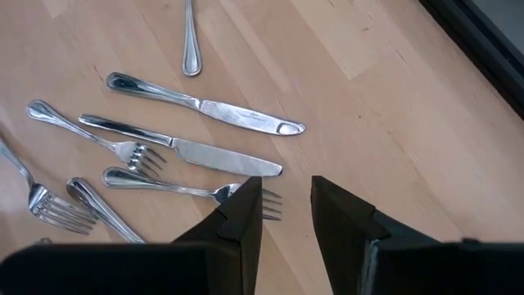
Distance from the end of the fingers to the knife at pixel (241, 117), please.
That's about 0.163 m.
Check the distance from my fingertips to the fork at pixel (132, 152).
0.219 m from the fingertips.
